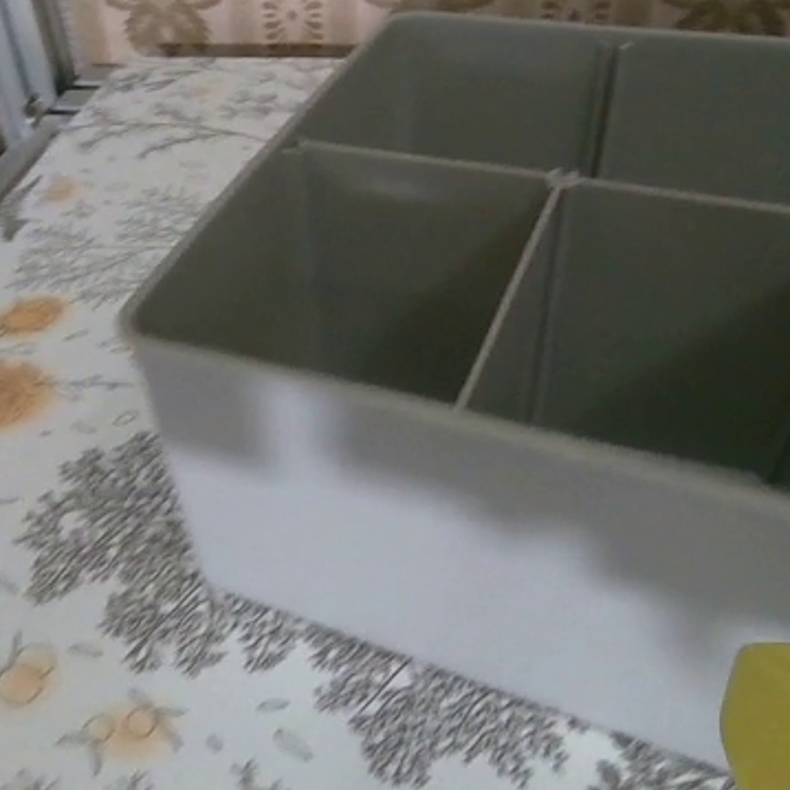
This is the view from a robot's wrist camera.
(1) The grey plastic divider tray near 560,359: still ahead of the fingertips after they advance 30 cm in the direction they face?
A) No
B) Yes
Solution: A) No
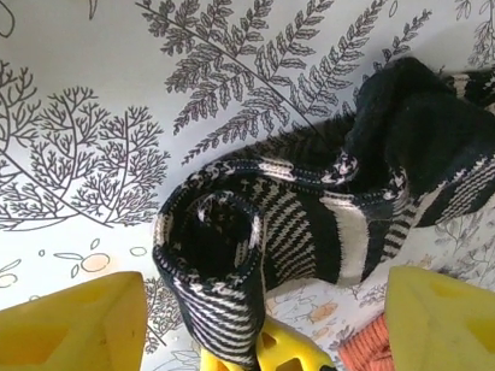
(2) The sock near 437,149: still ahead of the fingertips after they advance 9 cm in the direction they face?
A) No
B) Yes
Solution: A) No
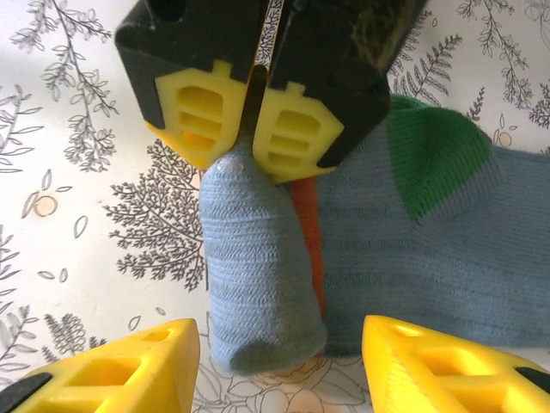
(3) The flowered table cover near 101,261: still ahead of the fingertips after they advance 2 cm in the direction they face?
A) No
B) Yes
Solution: B) Yes
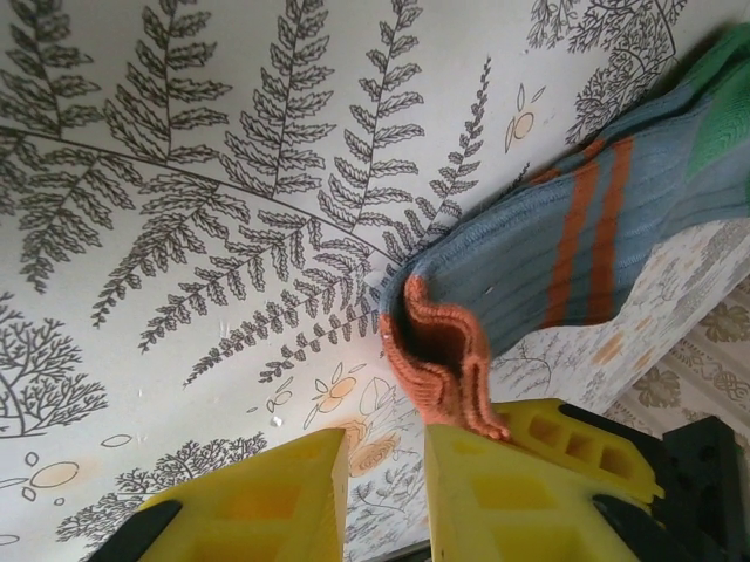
(4) The ribbed knit sock near 556,254: still ahead of the fingertips after they advance 6 cm in the direction they face?
A) Yes
B) No
Solution: A) Yes
